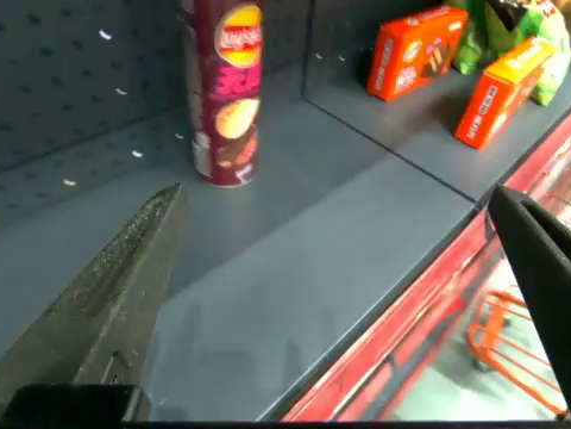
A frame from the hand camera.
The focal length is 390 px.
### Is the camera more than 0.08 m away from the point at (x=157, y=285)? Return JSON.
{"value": true}

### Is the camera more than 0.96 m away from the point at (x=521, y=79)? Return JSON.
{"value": false}

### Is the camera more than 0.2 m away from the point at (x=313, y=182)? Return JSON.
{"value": true}

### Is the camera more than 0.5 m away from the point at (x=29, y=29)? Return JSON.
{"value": false}

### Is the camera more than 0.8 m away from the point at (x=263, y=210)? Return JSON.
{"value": false}

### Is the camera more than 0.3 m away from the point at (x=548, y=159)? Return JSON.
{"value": true}

